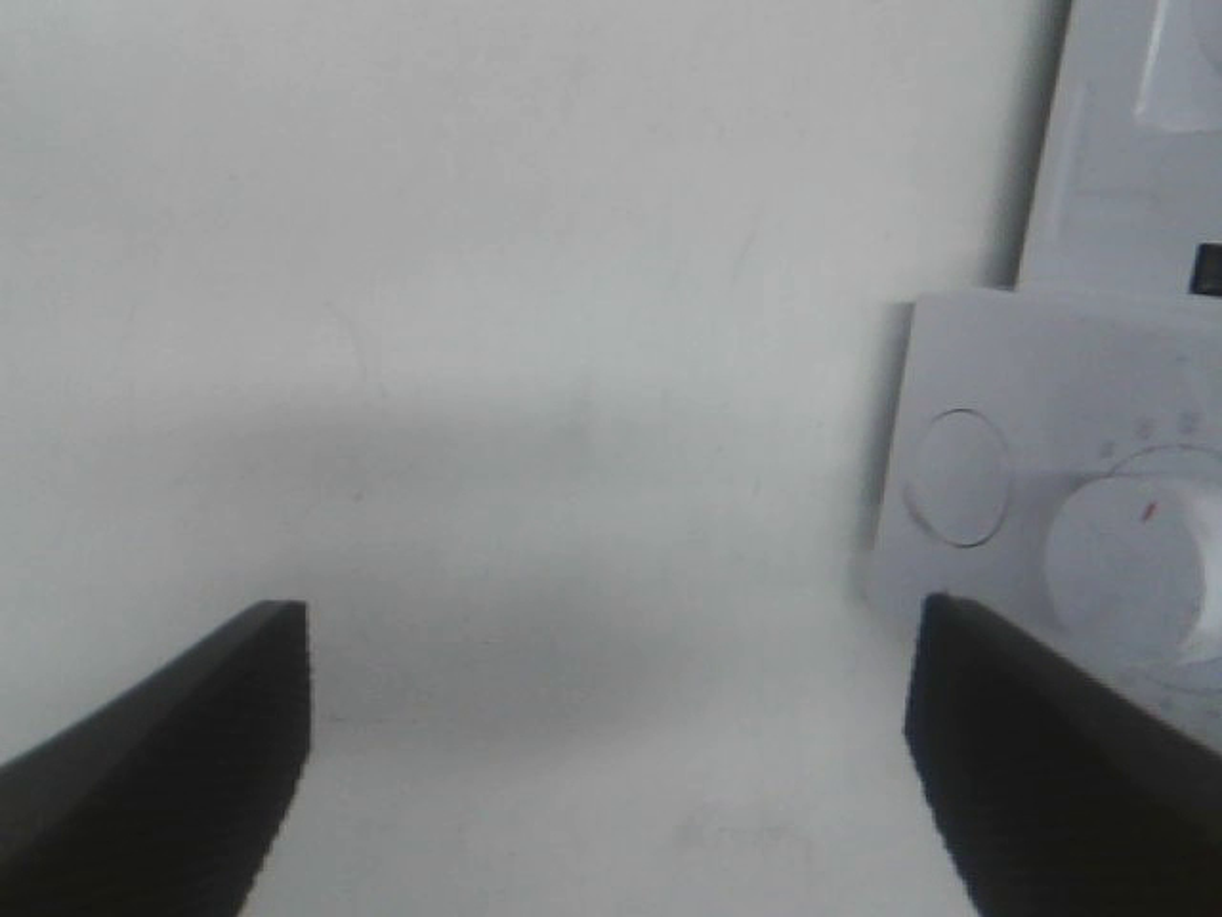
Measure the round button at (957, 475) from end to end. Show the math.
Physical size ≈ 3.6 cm
Edge pixels: (950, 544), (964, 409)
Size in pixels = √((964 - 950)² + (544 - 409)²) = 136 px
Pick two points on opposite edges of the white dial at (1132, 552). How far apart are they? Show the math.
Physical size ≈ 3.7 cm
Edge pixels: (1132, 476), (1132, 663)
Size in pixels = 663 - 476 = 187 px
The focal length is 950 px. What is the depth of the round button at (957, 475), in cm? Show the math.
Depth = focal length · physical size / size in pixels = 950 · 3.6 / 136 = 25.1 cm
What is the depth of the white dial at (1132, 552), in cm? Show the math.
Depth = focal length · physical size / size in pixels = 950 · 3.7 / 187 = 18.8 cm
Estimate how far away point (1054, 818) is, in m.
0.089
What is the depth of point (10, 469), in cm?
20.9
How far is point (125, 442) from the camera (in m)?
0.217
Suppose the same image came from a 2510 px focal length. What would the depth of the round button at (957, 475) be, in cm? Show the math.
Depth = focal length · physical size / size in pixels = 2510 · 3.6 / 136 = 66.4 cm
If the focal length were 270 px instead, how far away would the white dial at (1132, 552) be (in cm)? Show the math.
Depth = focal length · physical size / size in pixels = 270 · 3.7 / 187 = 5.3 cm
